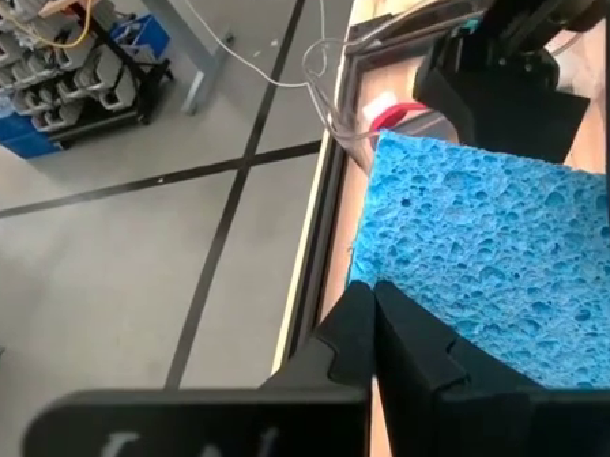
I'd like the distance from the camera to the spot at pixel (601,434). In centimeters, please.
3.3 cm
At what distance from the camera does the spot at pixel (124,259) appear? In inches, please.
84.0 in
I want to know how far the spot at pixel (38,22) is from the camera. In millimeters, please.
2239 mm
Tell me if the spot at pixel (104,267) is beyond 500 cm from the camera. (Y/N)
N
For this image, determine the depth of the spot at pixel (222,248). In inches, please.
72.2 in
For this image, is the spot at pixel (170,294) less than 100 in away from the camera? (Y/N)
Y
